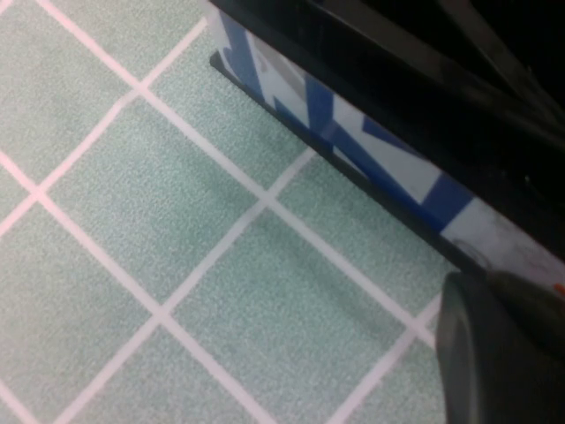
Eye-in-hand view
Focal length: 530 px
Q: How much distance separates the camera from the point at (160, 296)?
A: around 15.1 cm
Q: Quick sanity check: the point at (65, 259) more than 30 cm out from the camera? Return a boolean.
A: false
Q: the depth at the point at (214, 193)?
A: around 15.6 cm
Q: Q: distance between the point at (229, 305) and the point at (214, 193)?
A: around 3.3 cm
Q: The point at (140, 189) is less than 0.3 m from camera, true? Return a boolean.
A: true
